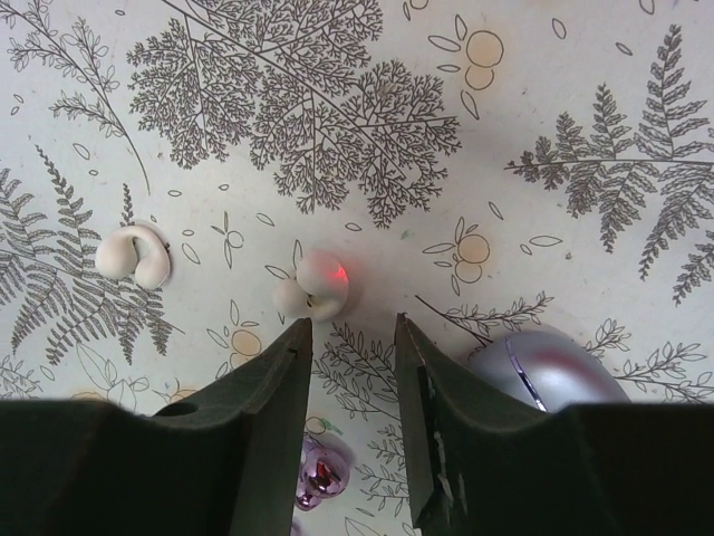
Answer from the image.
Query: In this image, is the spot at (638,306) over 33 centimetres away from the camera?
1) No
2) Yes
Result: 1)
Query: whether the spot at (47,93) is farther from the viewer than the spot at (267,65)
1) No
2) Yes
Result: 2)
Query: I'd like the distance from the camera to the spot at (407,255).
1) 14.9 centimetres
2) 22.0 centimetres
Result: 1)
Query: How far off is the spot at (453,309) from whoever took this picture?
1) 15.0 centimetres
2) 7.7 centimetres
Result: 1)
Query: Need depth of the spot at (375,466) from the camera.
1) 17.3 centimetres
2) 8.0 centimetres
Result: 1)
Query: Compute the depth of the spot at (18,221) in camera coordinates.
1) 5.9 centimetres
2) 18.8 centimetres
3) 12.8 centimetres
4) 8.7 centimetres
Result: 2)
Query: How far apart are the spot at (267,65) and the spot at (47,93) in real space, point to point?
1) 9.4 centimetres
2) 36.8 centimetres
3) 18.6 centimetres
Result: 1)
